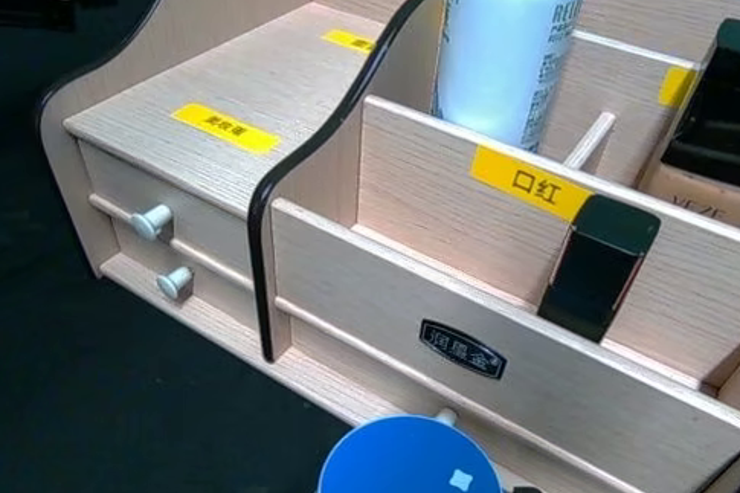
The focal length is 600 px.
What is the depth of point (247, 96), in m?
0.27
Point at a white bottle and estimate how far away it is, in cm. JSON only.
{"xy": [511, 34], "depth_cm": 18.9}
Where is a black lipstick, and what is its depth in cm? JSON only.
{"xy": [595, 269], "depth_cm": 15.8}
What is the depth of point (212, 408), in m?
0.25
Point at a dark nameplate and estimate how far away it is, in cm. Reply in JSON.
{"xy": [461, 350], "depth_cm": 19.3}
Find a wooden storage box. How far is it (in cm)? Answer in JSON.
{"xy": [382, 293], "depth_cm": 20.0}
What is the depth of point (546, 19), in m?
0.19
